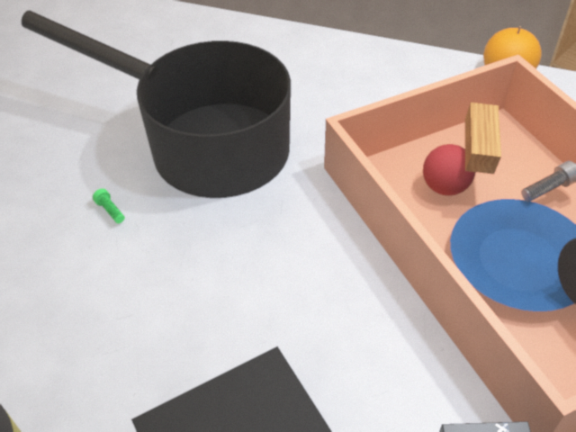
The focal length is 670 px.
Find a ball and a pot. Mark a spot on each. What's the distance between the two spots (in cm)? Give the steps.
Ball: at (447, 170), depth ≈ 70.8 cm
Pot: at (202, 105), depth ≈ 85.5 cm
Gap across the image ≈ 29.2 cm
Depth gap = 85.5 - 70.8 = 14.7 cm
Distance = sqrt(gap across the image^2 + depth gap^2) = sqrt(29.2^2 + 14.7^2) = 32.7 cm
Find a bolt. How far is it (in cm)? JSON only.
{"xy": [554, 180], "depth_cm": 71.3}
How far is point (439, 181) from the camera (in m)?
0.716
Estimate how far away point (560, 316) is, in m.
0.642
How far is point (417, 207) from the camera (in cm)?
73.8
